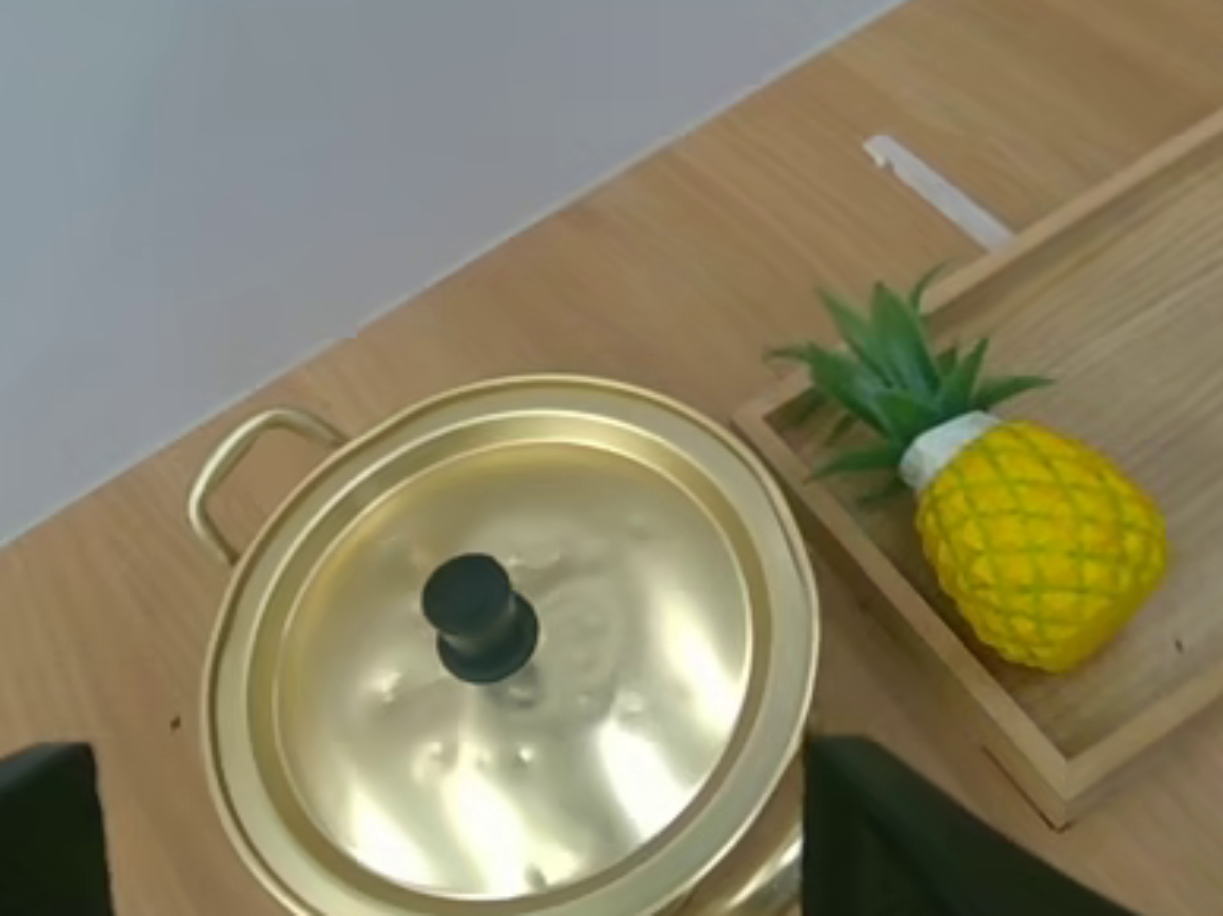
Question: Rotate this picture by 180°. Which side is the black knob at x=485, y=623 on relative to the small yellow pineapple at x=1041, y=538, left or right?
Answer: right

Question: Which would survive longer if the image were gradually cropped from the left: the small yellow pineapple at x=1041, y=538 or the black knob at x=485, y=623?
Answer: the small yellow pineapple

